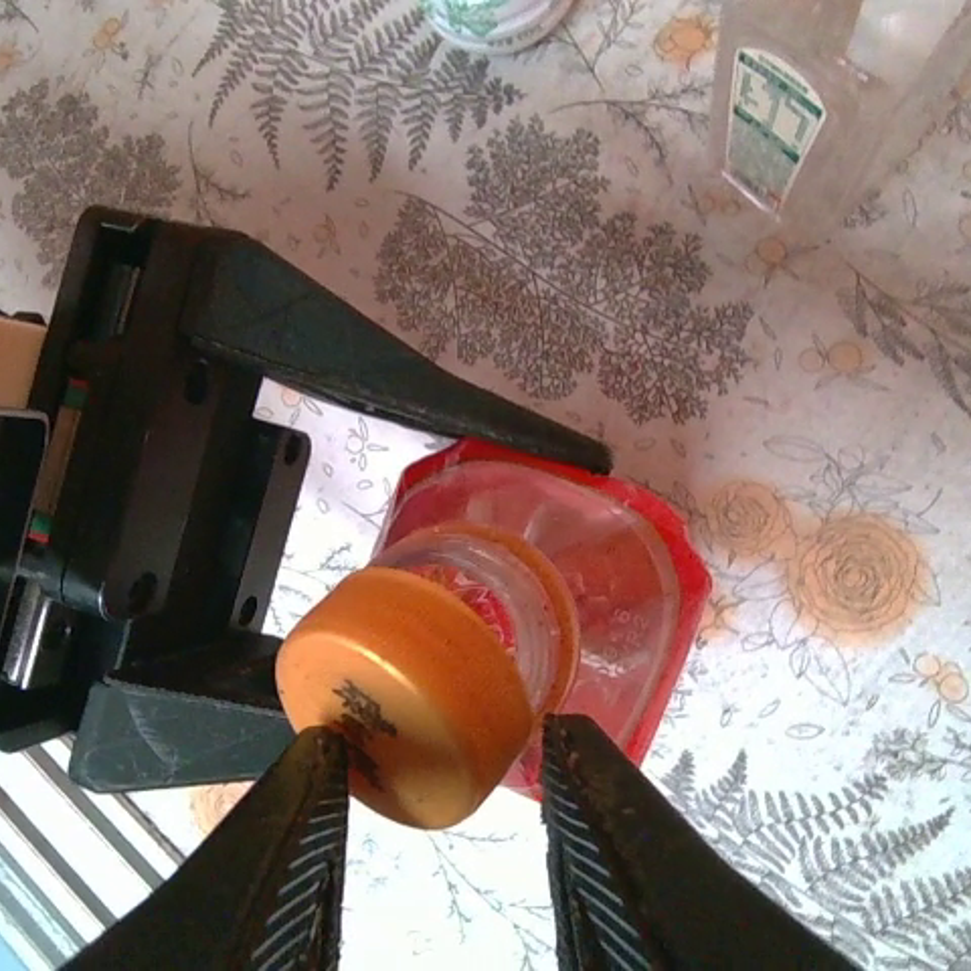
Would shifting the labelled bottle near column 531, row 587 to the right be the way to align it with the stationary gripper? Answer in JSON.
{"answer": false}
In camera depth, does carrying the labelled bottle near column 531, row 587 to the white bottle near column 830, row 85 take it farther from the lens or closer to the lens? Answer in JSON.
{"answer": "farther"}
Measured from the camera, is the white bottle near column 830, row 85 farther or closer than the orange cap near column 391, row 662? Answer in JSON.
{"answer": "farther"}
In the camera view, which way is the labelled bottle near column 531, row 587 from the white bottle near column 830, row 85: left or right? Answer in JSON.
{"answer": "left"}
